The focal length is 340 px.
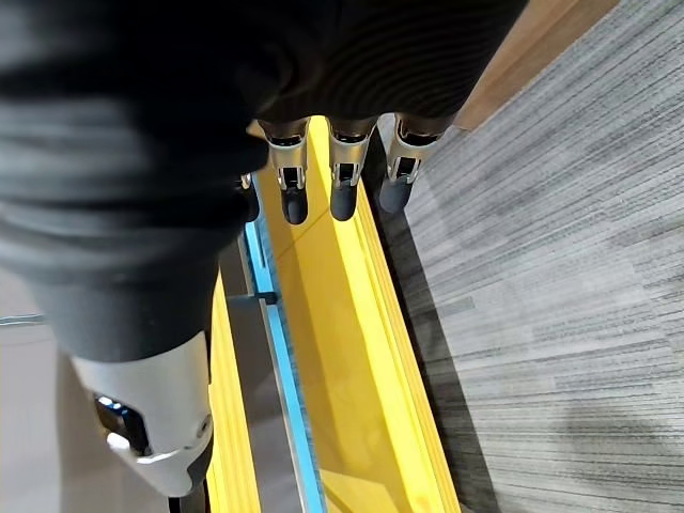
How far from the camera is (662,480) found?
18.58 inches

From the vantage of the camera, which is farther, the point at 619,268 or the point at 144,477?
the point at 619,268

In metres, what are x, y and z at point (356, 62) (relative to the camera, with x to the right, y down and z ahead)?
(0.007, -0.045, 0.071)

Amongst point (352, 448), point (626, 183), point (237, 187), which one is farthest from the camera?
point (352, 448)

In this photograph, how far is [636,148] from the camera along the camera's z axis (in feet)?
1.54

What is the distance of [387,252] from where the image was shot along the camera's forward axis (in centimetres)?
87.7

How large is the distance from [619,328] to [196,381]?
645 millimetres

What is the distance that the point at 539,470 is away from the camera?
0.62 metres

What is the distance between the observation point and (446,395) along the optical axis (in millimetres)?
770

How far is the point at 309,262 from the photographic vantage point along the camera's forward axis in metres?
0.87

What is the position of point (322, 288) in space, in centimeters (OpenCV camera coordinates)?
(-0.8, 3.9, 82.6)

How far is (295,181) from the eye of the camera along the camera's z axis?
16.2 cm

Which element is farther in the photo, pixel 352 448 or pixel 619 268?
pixel 352 448

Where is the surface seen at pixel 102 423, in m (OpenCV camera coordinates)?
(-0.049, 0.033, 0.073)

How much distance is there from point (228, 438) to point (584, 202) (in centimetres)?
63.0

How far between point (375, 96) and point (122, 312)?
74mm

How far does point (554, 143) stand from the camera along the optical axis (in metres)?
0.55

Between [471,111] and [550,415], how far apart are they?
567 mm

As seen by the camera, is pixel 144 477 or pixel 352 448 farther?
pixel 352 448

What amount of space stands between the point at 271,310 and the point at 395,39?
1333mm

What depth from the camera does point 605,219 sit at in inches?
20.00

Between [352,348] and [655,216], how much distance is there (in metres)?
0.55

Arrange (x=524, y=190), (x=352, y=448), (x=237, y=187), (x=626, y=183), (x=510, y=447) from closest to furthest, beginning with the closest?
(x=237, y=187), (x=626, y=183), (x=524, y=190), (x=510, y=447), (x=352, y=448)
